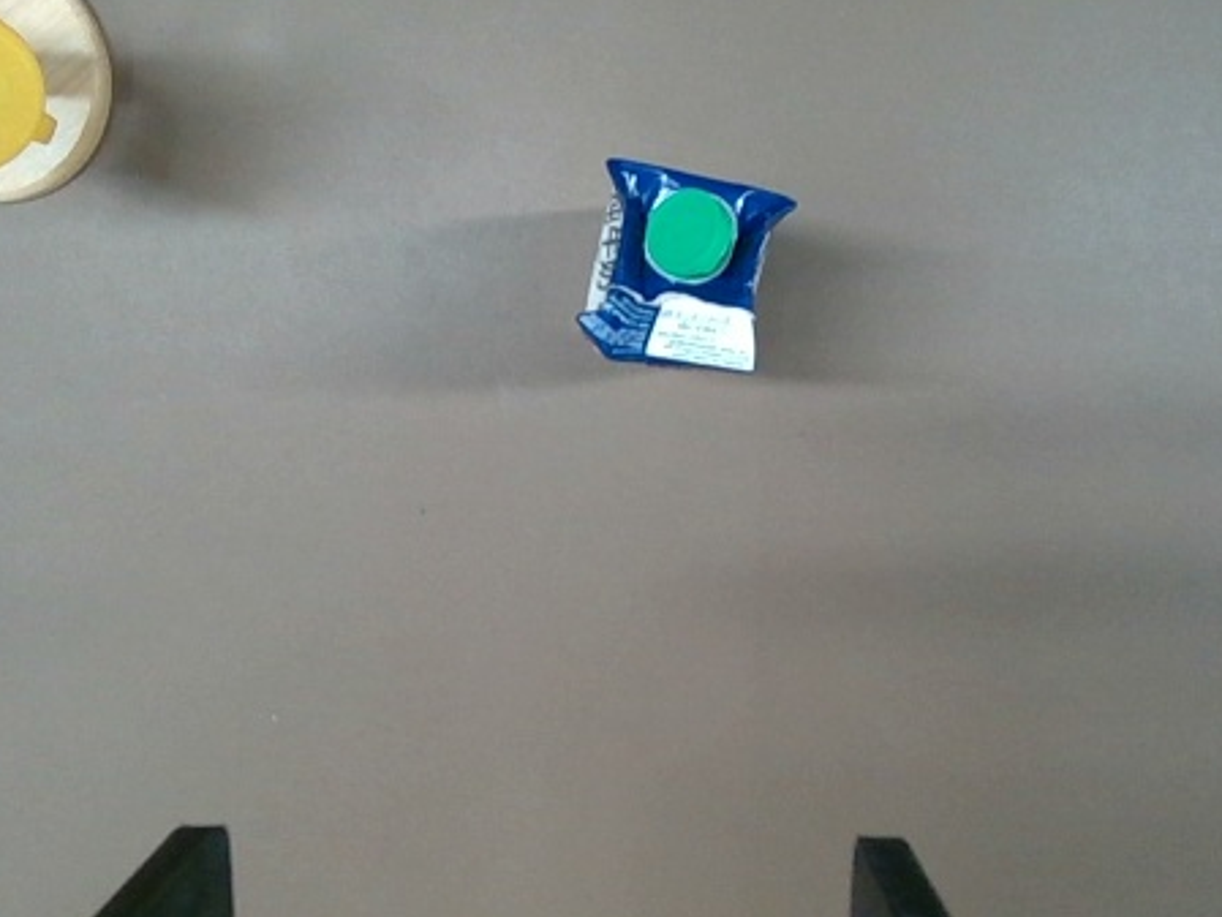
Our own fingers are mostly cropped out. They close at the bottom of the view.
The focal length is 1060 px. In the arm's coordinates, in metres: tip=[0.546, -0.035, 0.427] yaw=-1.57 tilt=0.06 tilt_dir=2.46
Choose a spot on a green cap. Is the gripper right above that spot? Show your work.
Green cap: at (689, 238)
Spot straight below the gripper: (623, 501)
Error right in the image ~ 0.030 m
Error up in the image ~ 0.123 m
Image right, in the arm's axes = (cos(yaw), sin(yaw)) = (cos(-1.57), sin(-1.57)) = (0.001, -1.000)
Image up, in the arm's axes = (-sin(yaw), cos(yaw)) = (1.000, 0.001)
Move = error right * image right + error up * image up = 0.030 * (0.001, -1.000) + 0.123 * (1.000, 0.001) = (0.123, -0.030) m
Goal = tip + move = (0.546, -0.035) + (0.123, -0.030) = (0.669, -0.065) m
Distance to move = sqrt(0.123**2 + (-0.030)**2) = 0.127 m
Lined up (within 0.02 m)? 0.127 >= 0.02, so no
